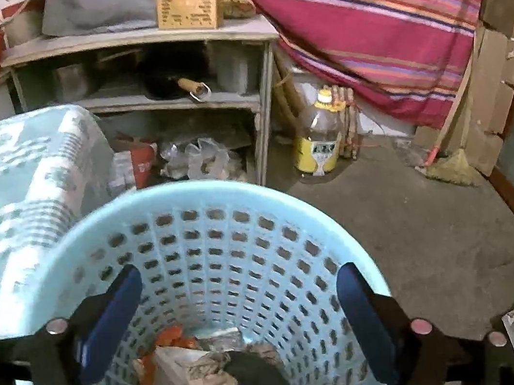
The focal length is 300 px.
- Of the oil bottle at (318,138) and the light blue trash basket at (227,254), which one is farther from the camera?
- The farther one is the oil bottle.
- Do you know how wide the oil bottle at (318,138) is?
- Looks like 16.0cm.
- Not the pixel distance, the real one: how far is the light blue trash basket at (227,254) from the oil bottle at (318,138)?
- Close to 77.6cm.
